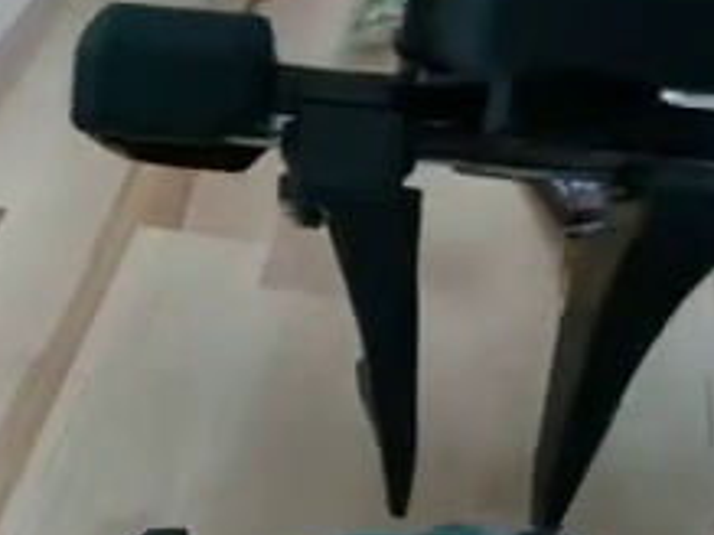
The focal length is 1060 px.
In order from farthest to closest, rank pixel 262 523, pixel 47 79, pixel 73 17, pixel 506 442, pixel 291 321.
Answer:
pixel 73 17 > pixel 47 79 > pixel 291 321 > pixel 506 442 > pixel 262 523

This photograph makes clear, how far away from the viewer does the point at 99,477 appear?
0.850 feet

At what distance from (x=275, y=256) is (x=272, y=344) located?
37 millimetres

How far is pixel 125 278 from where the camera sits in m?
0.32

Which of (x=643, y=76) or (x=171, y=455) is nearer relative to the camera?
(x=643, y=76)

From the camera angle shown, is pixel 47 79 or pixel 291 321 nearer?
pixel 291 321

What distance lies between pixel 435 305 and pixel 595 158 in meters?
0.09

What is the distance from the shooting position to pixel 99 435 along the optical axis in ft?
0.88

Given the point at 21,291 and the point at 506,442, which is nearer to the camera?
the point at 506,442

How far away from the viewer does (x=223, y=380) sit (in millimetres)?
286

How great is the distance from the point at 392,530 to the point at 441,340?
0.07 meters

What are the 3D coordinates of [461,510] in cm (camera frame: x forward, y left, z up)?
(25.8, -2.5, -6.0)

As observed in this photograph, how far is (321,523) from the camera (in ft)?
0.83

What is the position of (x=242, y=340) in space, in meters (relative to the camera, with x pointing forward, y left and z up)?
(0.298, 0.033, -0.021)

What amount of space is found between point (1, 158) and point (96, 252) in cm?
6.2

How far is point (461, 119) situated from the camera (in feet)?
0.75

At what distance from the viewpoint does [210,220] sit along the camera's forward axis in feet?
1.10

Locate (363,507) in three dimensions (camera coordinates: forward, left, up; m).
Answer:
(0.257, -0.001, -0.059)

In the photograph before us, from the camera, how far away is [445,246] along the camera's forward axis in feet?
1.09

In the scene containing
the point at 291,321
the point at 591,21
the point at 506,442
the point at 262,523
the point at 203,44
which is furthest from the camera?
the point at 291,321

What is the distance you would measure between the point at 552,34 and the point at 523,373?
0.14 metres

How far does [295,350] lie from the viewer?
0.29 meters

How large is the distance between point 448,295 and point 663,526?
0.09 meters
